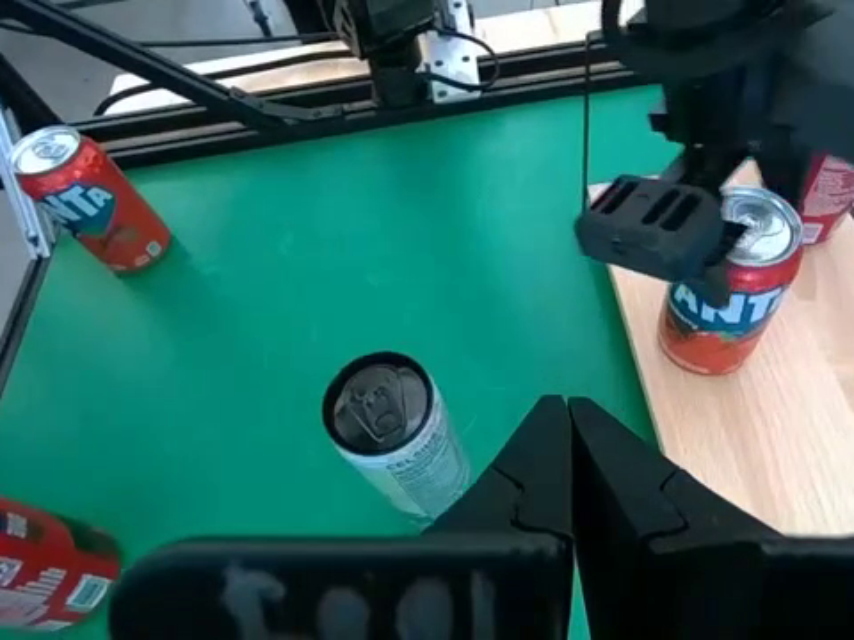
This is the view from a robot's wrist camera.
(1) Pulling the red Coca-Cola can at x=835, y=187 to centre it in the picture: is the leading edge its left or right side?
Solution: left
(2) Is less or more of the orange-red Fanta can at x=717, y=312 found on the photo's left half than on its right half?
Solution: less
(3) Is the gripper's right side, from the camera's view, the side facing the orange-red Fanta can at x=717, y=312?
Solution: yes
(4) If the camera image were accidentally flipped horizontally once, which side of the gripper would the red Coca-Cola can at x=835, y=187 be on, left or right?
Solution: left
